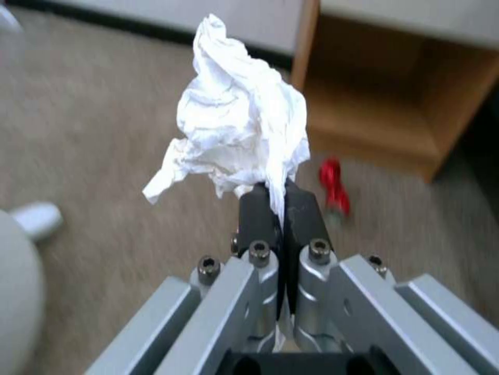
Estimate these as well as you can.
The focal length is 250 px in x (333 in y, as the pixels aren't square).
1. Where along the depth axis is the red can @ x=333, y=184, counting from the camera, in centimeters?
About 58.5 cm.
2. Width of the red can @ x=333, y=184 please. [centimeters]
About 4.6 cm.
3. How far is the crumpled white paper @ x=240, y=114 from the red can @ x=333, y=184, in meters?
About 0.502 m.
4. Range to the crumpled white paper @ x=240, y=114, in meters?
About 0.123 m.
